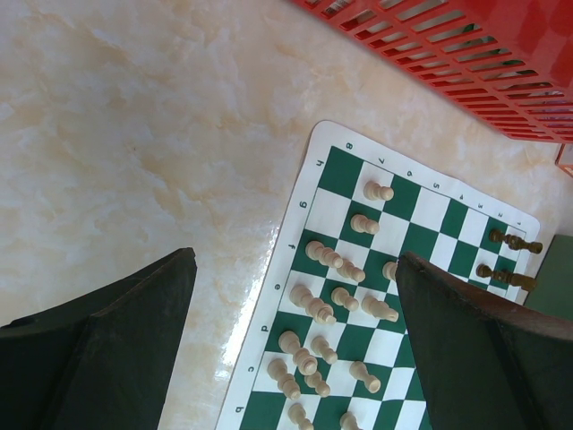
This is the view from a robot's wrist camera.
1. What's the camera's distance to the point at (253, 400) (centimeters)? A rough figure will do.
Its depth is about 30 centimetres.
2. What's the camera's distance to the point at (158, 153) (centimeters)? A rough figure will do.
Its depth is about 25 centimetres.
3. What's the camera's distance to the point at (92, 79) (centimeters)? A rough figure will do.
Its depth is about 22 centimetres.
4. What's the camera's distance to the point at (220, 329) (centimeters)? A rough figure will do.
Its depth is about 28 centimetres.
5. What's the camera's distance to the point at (128, 262) (centimeters)? A rough figure will do.
Its depth is about 25 centimetres.
